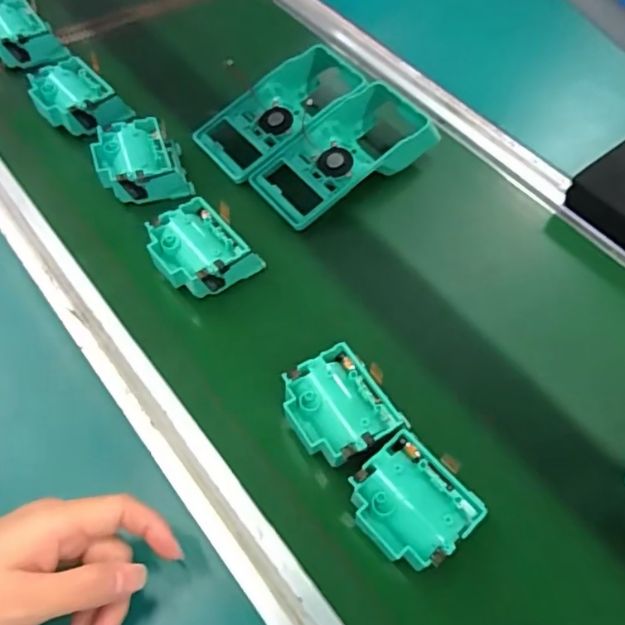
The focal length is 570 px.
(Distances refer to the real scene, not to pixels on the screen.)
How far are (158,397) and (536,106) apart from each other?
987 millimetres

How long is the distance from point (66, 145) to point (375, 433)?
0.429 m

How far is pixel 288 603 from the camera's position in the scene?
1.163ft

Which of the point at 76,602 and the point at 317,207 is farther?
the point at 317,207

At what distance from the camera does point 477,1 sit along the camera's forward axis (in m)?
1.032

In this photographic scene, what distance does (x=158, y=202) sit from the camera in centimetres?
52.7

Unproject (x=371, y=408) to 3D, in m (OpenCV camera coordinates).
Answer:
(0.041, 0.066, 0.392)

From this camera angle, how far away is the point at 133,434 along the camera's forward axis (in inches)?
16.10

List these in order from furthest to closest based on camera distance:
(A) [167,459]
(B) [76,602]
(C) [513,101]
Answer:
(C) [513,101]
(A) [167,459]
(B) [76,602]

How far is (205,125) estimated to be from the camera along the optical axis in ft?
1.890

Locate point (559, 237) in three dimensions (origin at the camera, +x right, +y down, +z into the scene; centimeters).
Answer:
(24.6, -7.5, 56.4)

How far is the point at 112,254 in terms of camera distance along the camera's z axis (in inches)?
19.77

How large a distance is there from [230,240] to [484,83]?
88.1 centimetres

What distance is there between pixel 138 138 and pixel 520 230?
0.384m

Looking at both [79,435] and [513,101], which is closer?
[79,435]

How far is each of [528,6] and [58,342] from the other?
984 millimetres

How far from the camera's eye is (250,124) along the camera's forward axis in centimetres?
57.7

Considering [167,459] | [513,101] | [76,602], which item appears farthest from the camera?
[513,101]

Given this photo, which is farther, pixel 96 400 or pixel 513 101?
pixel 513 101

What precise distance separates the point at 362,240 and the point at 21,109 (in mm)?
395

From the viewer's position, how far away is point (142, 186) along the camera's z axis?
50.3cm

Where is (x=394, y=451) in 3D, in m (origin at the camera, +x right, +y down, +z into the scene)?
(0.055, 0.093, 0.380)

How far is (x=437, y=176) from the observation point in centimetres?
59.0
